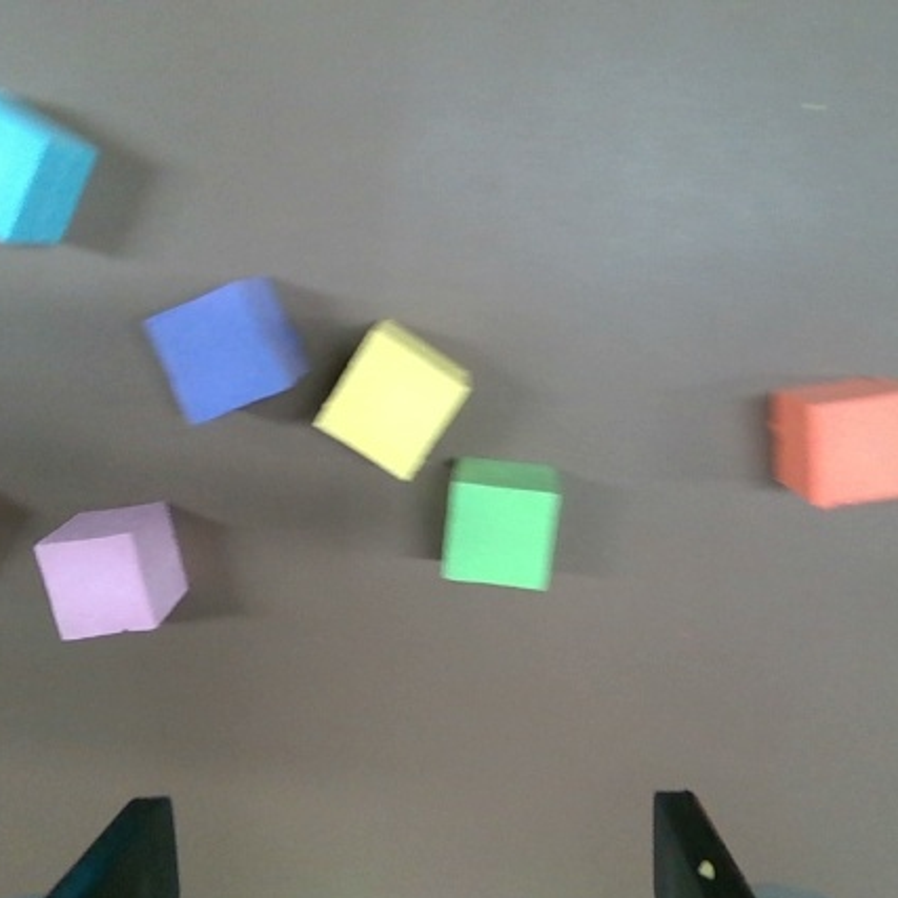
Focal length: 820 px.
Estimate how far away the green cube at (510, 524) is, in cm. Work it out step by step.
Actual span ≈ 6.2 cm
Endpoints: (446, 517), (555, 529)
Apparent span = √((555 - 446)² + (529 - 517)²) = 110 px
Distance from the camera = focal length · actual span / apparent span = 820 · 6.2 / 110 = 46.2 cm
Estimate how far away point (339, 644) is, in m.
0.56
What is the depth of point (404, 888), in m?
0.62
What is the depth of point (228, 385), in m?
0.44
